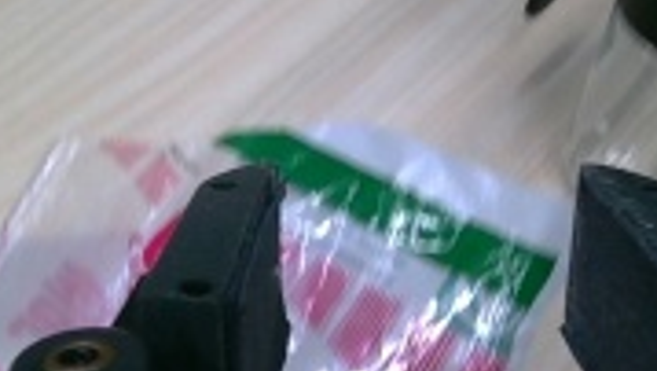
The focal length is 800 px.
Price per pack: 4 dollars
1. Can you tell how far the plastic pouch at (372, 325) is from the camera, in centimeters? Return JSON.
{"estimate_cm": 15.7}
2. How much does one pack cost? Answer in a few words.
4 dollars
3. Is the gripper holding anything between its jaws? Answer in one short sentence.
No, its jaws are open and not gripping anything.
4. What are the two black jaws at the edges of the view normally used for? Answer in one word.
Gripping
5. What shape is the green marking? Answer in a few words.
A long, straight band
